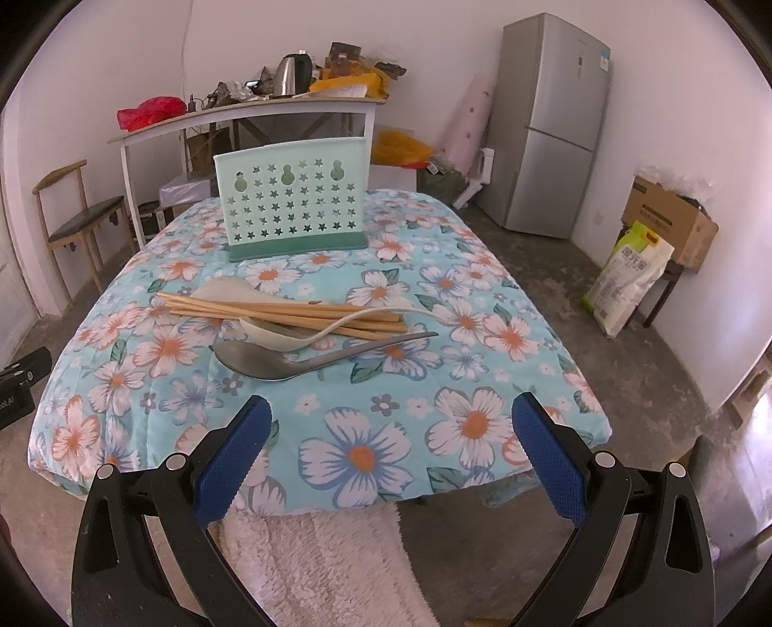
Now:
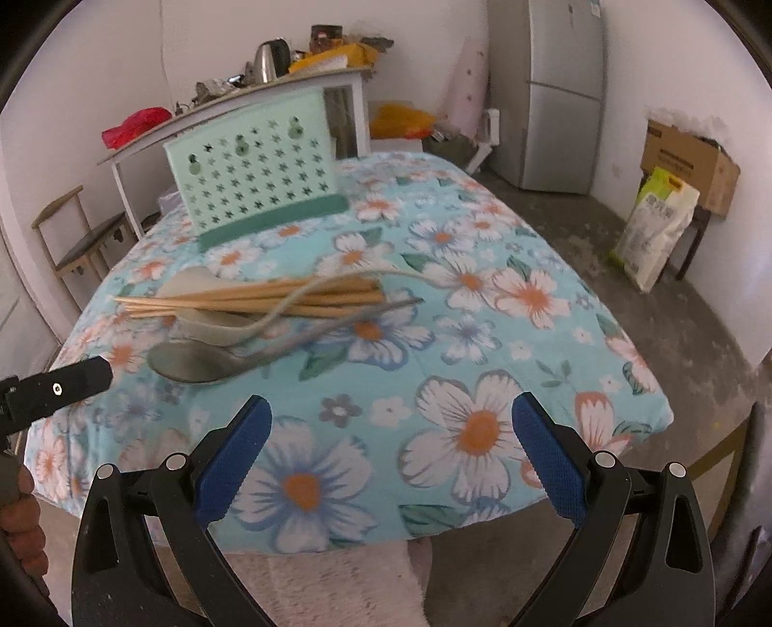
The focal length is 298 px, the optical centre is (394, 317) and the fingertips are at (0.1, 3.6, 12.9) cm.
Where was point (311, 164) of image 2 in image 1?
[345, 204]
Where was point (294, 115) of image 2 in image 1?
[338, 159]
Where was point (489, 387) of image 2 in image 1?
[481, 396]
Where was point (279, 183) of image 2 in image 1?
[314, 214]
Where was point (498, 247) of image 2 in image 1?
[488, 296]
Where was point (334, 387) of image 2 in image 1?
[377, 389]
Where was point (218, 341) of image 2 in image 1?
[275, 347]
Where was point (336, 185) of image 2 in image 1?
[362, 225]
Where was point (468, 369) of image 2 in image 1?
[467, 384]
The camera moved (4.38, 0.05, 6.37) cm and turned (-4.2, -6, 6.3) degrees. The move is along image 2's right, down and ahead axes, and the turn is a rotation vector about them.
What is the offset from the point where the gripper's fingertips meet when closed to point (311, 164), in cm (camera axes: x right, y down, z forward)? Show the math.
Match in image 1: (345, 204)
Lens distortion: too large to triangulate
Depth by eye ≈ 25.9 cm
Right of the camera ≈ -8.2 cm
Down from the camera ≈ -15.1 cm
From the fingertips = (right, down, depth) − fingertips = (-8.2, -15.1, 25.9) − (0.1, 3.6, 12.9) = (-8.3, -18.7, 13.0) cm
Would the fingertips close on that exact spot? no
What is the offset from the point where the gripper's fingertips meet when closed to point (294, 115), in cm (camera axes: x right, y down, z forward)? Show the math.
Match in image 1: (338, 159)
Lens distortion: too large to triangulate
Depth by eye ≈ 22.1 cm
Right of the camera ≈ -9.5 cm
Down from the camera ≈ -19.0 cm
From the fingertips = (right, down, depth) − fingertips = (-9.5, -19.0, 22.1) − (0.1, 3.6, 12.9) = (-9.6, -22.6, 9.2) cm
Would the fingertips close on that exact spot? no
